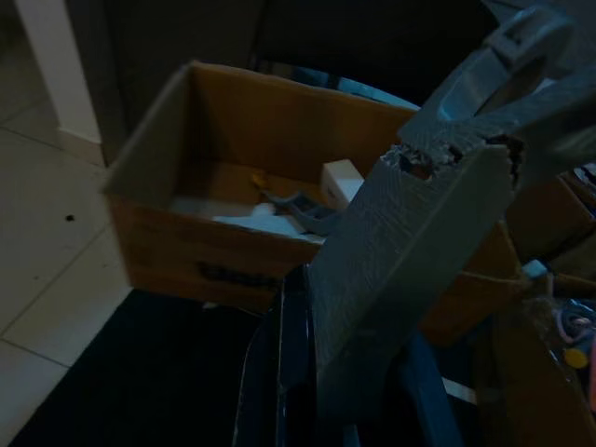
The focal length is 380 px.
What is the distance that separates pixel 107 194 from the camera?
322 mm

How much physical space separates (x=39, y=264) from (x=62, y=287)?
93 millimetres

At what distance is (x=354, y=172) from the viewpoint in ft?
1.808

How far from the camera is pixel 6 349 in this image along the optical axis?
772 mm

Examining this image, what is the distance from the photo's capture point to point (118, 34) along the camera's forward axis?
92.0cm

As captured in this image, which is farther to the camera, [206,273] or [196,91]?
[196,91]

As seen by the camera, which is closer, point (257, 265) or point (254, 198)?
point (257, 265)

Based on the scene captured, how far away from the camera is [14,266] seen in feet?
2.882

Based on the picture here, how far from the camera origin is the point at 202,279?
1.299 feet

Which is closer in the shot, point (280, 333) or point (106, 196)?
point (280, 333)

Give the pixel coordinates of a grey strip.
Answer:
[409, 242]

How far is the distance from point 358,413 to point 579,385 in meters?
0.655

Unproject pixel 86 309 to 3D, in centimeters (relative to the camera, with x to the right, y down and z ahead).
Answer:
(-47.6, 20.2, 83.7)

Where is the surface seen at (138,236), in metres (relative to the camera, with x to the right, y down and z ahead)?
(-0.148, 0.016, 0.346)

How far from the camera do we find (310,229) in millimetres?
504

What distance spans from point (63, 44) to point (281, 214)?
28.85 inches

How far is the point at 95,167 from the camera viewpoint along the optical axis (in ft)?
3.657

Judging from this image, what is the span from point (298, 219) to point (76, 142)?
878 mm
